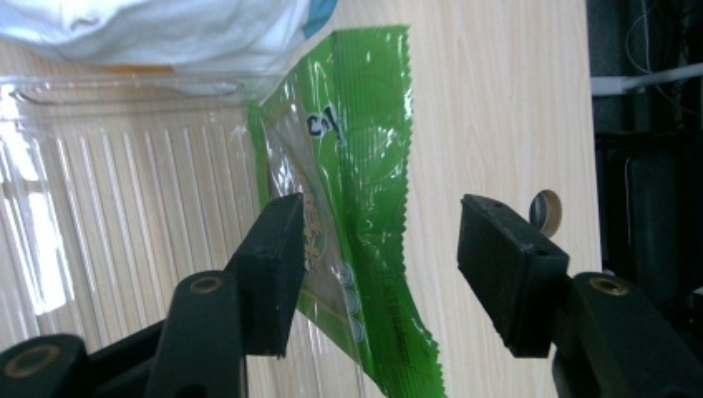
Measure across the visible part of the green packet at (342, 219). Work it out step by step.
True size ≈ 10.1 cm
Endpoints: (324, 40), (357, 360)
Size in the image = √((357 − 324)² + (360 − 40)²) = 322 px
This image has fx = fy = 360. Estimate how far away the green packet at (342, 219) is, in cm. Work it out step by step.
Distance = focal length × true size / size in the image = 360 × 10.1 / 322 = 11.3 cm
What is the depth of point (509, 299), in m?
0.08
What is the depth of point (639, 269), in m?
0.79
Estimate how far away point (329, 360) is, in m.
0.26
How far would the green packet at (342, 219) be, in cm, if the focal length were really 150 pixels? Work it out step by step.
Distance = focal length × true size / size in the image = 150 × 10.1 / 322 = 4.7 cm
